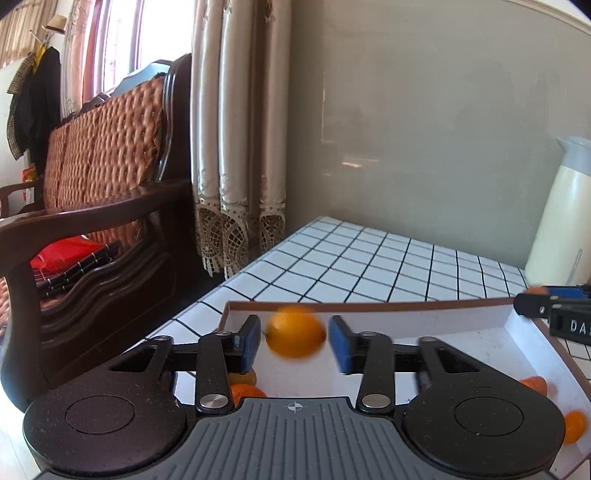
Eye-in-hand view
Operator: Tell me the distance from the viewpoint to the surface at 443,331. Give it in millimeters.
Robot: 261
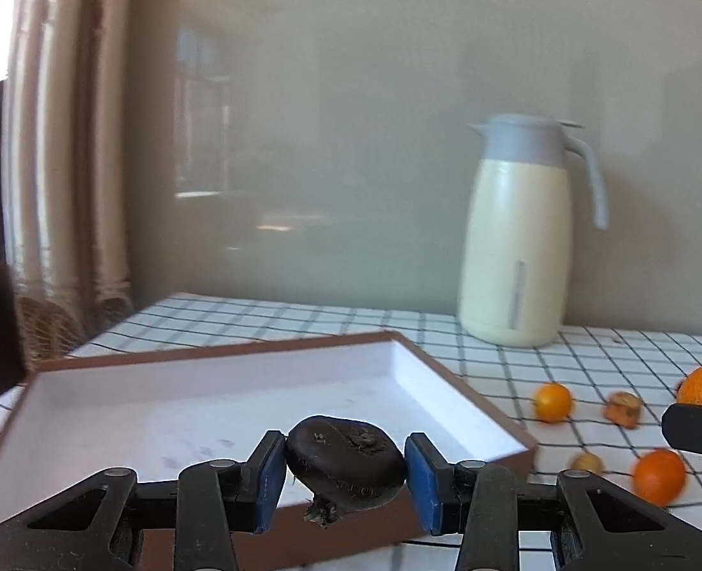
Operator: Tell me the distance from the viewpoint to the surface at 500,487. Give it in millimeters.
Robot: 87
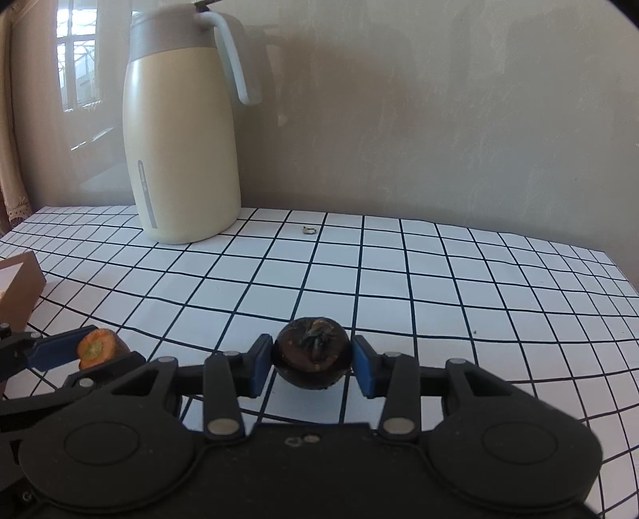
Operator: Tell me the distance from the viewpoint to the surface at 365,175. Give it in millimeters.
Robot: 371
